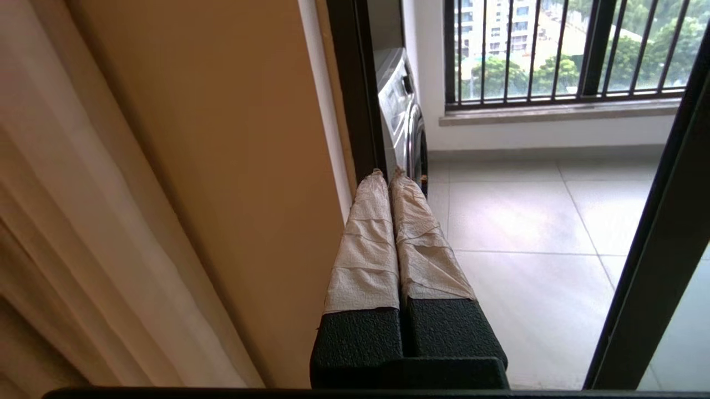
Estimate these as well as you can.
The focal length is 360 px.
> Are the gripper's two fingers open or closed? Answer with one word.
Closed
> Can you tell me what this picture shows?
A gripper with tape-wrapped fingers points toward a tiled balcony with a front-loading washing machine and a barred window, with an orange-tan wall and a cream curtain on the left.
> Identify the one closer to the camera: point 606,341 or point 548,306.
point 606,341
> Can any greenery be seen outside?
Yes, there are green trees beyond the bars.
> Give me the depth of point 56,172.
42.2 centimeters
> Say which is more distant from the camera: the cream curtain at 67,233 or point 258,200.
point 258,200
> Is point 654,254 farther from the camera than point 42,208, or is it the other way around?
point 654,254
